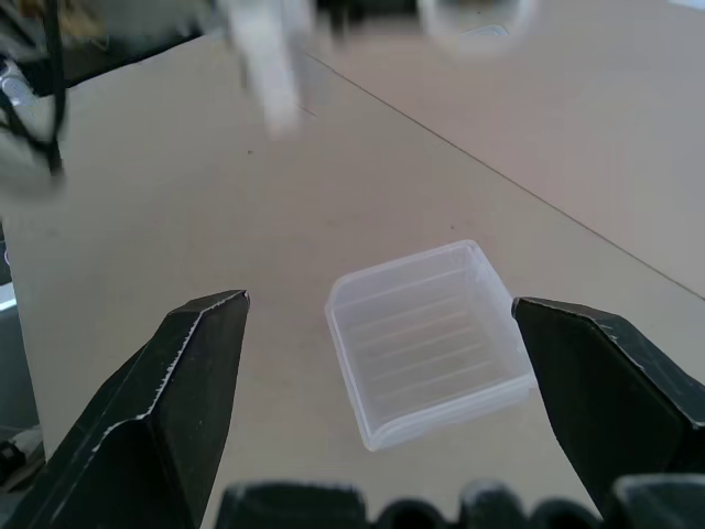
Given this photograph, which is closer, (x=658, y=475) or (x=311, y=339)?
(x=658, y=475)

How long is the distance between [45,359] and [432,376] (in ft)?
0.924

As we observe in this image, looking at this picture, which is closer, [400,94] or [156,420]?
[156,420]

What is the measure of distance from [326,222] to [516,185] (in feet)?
0.549

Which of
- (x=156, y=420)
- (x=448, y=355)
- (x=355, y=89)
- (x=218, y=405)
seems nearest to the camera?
(x=156, y=420)

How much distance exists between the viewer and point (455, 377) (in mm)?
272

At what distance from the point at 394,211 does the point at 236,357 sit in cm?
29.4

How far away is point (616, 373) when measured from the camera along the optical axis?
6.9 centimetres

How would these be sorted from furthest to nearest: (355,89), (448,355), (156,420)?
(355,89), (448,355), (156,420)

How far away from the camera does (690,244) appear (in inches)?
12.36

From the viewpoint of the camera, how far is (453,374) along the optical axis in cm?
27.3

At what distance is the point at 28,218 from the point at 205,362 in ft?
1.503

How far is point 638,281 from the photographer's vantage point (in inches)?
11.81

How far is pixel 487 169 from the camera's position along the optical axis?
1.296 ft

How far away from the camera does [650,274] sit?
30.2cm

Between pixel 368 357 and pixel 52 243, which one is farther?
pixel 52 243

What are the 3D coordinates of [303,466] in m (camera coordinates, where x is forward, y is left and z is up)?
(0.245, 0.024, -0.115)

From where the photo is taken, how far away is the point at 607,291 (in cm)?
29.8

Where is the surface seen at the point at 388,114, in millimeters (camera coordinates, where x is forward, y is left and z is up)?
(470, -46, 163)

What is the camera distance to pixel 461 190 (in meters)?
0.381

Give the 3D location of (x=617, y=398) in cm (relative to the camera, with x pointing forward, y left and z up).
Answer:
(6.9, -4.4, -2.2)

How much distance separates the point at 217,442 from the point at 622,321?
0.248ft

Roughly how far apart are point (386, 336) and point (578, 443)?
0.218 metres
